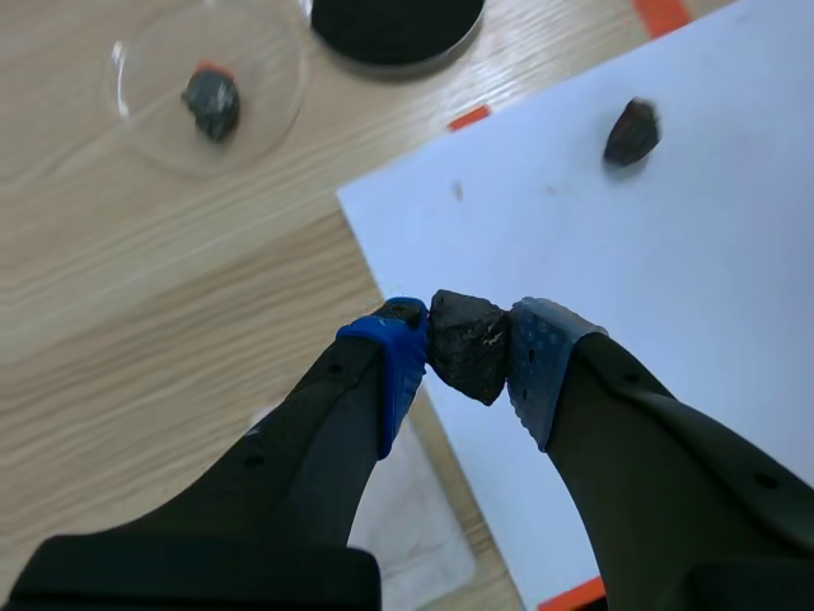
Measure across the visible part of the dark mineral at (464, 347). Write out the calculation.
Physical size ≈ 2.3 cm
Opposite edges: (428, 345), (508, 350)
Size in the image = √((508 − 428)² + (350 − 345)²) = 80 px
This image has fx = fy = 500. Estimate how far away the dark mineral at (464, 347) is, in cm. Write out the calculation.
Distance from the camera = focal length × physical size ÷ size in the image = 500 × 2.3 ÷ 80 = 14.4 cm
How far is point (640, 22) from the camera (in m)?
0.222
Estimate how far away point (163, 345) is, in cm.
22.2
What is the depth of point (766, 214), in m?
0.214
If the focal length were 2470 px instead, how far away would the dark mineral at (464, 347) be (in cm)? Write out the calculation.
Distance from the camera = focal length × physical size ÷ size in the image = 2470 × 2.3 ÷ 80 = 71.0 cm
